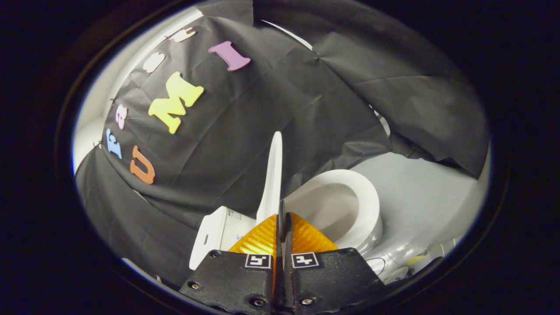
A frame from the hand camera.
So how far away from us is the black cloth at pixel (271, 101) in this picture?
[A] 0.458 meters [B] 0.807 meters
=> B
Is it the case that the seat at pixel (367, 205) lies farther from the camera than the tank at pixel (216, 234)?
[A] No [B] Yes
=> A
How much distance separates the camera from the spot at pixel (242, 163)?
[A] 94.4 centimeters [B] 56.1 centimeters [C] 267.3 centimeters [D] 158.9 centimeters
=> A
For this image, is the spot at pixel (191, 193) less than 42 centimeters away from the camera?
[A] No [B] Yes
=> A
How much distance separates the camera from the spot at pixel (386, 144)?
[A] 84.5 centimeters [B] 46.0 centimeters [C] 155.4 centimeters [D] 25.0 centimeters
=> A
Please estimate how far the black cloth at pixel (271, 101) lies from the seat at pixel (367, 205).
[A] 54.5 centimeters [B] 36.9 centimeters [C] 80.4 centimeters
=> C
